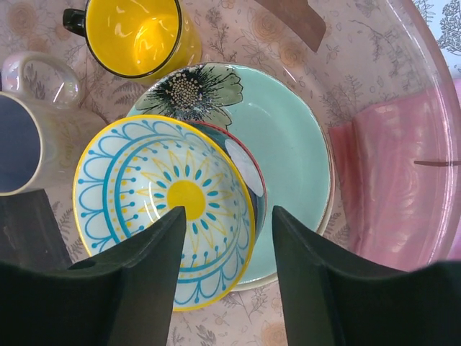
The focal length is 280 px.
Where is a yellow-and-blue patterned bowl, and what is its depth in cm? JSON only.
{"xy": [149, 165], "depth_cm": 20.7}
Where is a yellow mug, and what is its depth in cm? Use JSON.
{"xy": [141, 40], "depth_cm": 30.7}
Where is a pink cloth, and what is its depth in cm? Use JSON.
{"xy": [397, 207], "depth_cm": 29.6}
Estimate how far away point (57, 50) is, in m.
0.342
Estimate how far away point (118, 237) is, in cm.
20.2
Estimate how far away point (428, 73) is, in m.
0.149
